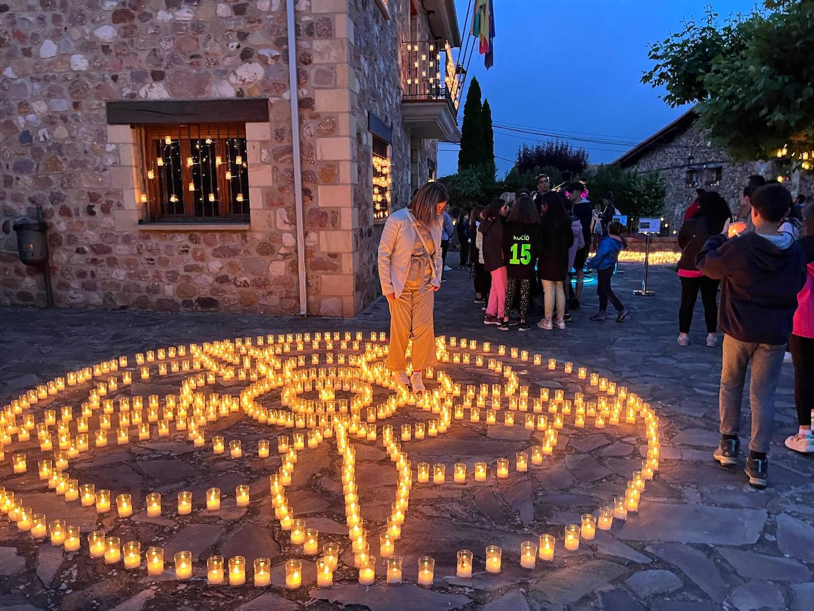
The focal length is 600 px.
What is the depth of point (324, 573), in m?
2.81
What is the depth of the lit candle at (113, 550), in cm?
298.0
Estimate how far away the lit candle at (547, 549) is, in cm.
300.8
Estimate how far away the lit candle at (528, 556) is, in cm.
295.3
